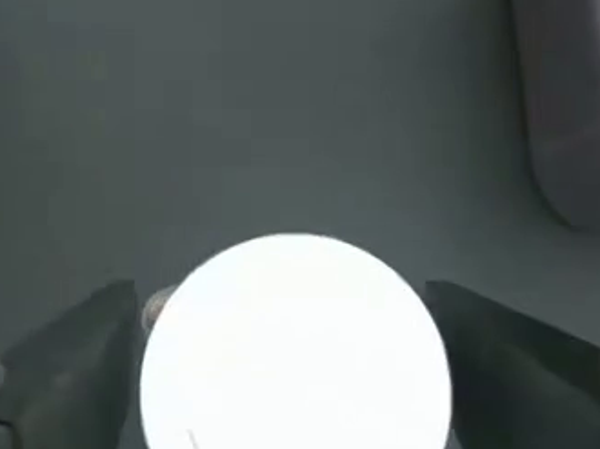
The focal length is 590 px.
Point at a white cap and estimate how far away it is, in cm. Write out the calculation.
Location: (297, 386)
Edges: (140, 382), (450, 382)
Span in the image = 450 - 140 = 310 px
True span ~ 4.4 cm
Distance = focal length * true span / span in the image = 590 * 4.4 / 310 = 8.4 cm
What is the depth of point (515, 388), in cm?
7.8
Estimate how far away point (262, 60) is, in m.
0.21
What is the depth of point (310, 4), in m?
0.21
